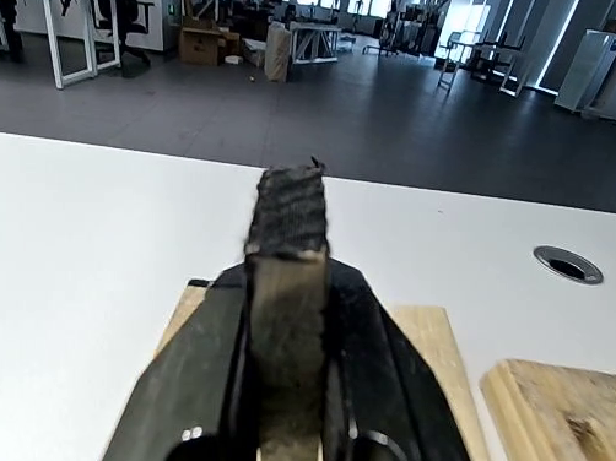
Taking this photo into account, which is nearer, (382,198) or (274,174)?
(274,174)

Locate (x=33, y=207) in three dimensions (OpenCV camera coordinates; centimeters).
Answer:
(-18.3, -1.5, 24.7)

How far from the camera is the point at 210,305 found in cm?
7.0

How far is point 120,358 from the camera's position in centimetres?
16.5

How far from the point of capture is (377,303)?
0.073 metres

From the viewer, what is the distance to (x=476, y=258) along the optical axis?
28.4 centimetres

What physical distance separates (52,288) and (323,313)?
19.3 cm

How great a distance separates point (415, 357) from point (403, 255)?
0.212 m

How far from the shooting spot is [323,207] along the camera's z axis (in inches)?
2.61

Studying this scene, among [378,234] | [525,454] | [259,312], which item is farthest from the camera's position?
[378,234]

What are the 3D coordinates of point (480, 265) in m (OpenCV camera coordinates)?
(0.128, 0.026, 0.277)

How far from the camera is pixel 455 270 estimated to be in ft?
0.870

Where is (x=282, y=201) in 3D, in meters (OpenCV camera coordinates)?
(-0.005, -0.005, 0.068)

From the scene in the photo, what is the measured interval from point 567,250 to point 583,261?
0.015 metres

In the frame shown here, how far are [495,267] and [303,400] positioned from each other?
0.829 feet

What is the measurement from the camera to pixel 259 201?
68 mm

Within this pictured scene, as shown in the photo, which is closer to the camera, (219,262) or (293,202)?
(293,202)

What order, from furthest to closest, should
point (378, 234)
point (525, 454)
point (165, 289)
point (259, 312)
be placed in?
point (378, 234), point (165, 289), point (525, 454), point (259, 312)

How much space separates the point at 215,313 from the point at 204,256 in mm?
170

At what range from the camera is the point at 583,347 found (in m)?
0.220

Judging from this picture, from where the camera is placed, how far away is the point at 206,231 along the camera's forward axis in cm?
25.4

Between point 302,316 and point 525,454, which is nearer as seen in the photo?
point 302,316

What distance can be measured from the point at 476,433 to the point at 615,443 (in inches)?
2.14
